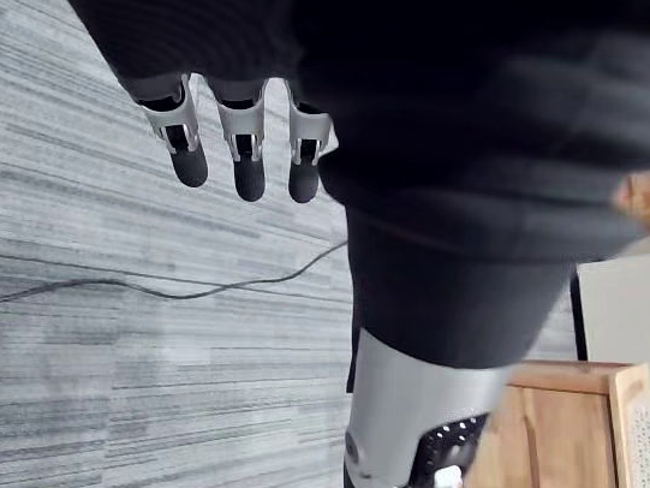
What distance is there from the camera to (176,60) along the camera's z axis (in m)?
0.09

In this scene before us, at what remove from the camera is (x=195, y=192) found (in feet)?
2.14

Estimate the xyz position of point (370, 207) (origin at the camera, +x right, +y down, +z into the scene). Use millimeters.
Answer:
(8, -7, 67)

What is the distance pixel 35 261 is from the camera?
48.2 centimetres

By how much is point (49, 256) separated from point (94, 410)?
225 millimetres

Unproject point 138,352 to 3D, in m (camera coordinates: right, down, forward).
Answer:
(-0.289, 0.168, 0.553)

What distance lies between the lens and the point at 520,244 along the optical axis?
62 mm

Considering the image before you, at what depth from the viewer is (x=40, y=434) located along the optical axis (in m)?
0.46

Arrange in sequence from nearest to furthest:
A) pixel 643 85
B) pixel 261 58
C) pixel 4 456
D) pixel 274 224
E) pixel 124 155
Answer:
pixel 643 85 < pixel 261 58 < pixel 4 456 < pixel 124 155 < pixel 274 224

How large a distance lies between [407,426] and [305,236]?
734 millimetres

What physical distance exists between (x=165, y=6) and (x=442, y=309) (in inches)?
3.14

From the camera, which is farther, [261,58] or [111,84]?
[111,84]

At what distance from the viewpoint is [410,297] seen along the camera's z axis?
0.07 metres

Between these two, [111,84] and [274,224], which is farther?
[274,224]

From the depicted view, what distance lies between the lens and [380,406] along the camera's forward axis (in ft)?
0.28

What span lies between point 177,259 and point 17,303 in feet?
0.71

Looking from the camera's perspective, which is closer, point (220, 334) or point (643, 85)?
point (643, 85)

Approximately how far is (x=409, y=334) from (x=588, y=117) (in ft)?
0.16

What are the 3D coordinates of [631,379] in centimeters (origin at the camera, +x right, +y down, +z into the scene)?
(60.0, 26.5, 71.3)

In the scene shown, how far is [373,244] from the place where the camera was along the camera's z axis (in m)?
0.07

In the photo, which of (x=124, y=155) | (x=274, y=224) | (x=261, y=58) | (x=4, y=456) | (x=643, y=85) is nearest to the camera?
(x=643, y=85)

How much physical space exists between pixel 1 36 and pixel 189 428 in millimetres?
639

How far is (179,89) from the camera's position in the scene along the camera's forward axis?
119 mm
